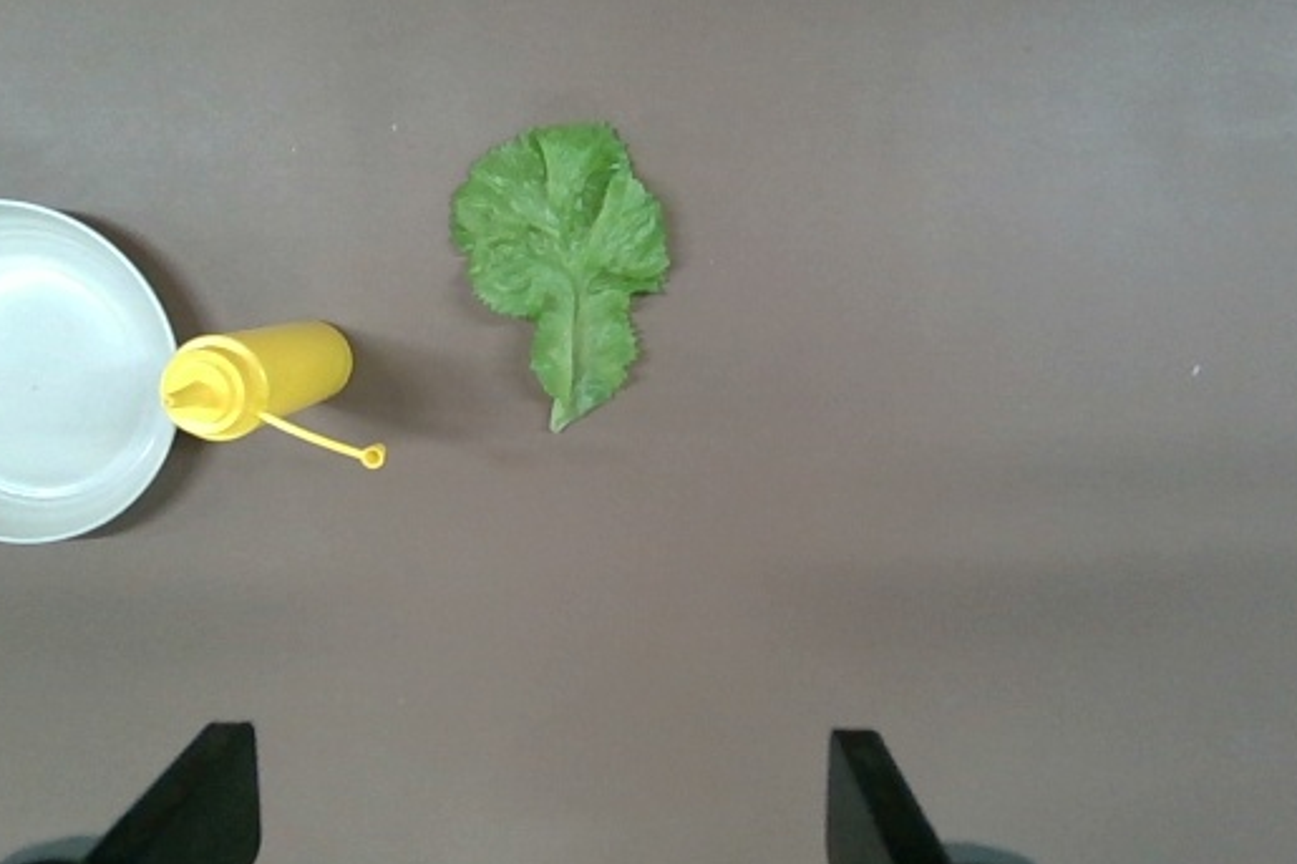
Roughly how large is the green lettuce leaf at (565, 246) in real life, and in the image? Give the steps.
Actual span ≈ 14.2 cm
Endpoints: (506, 141), (630, 360)
Span in pixels = √((630 − 506)² + (360 − 141)²) = 252 px
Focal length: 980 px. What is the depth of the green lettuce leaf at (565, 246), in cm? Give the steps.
Distance = focal length × actual span ÷ span in pixels = 980 × 14.2 ÷ 252 = 55.2 cm
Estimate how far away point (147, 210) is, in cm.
56.3
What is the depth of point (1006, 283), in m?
0.559
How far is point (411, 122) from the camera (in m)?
0.553
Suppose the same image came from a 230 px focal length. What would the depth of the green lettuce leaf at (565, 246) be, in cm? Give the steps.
Distance = focal length × actual span ÷ span in pixels = 230 × 14.2 ÷ 252 = 13.0 cm
